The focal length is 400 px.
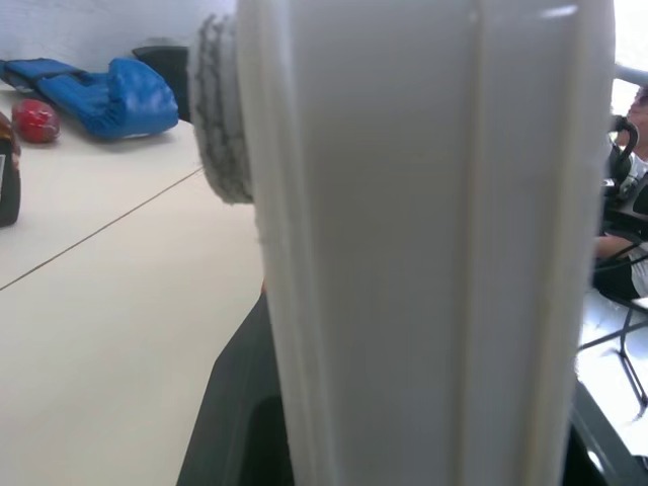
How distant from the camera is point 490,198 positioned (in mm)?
54

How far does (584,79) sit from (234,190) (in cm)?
5.0

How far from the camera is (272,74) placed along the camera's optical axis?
5.1cm

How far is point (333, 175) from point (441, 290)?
0.023 meters

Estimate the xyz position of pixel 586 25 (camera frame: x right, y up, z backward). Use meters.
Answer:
(0.033, 0.027, -0.049)

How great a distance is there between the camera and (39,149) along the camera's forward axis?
50.0cm

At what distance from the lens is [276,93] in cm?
5.1

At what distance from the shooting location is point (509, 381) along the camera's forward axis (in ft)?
0.200

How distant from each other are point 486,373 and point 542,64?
44mm

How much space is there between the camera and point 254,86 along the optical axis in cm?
5.1

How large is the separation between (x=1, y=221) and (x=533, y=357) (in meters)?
0.458

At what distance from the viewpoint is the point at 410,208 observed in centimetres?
5.5

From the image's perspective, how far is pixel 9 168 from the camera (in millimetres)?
353

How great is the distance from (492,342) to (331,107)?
4.1 cm

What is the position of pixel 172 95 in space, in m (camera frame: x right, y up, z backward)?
(-0.227, 0.224, -0.594)

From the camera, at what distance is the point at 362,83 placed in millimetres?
51

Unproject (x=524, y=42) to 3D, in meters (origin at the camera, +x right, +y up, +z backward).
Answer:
(0.026, 0.026, -0.050)
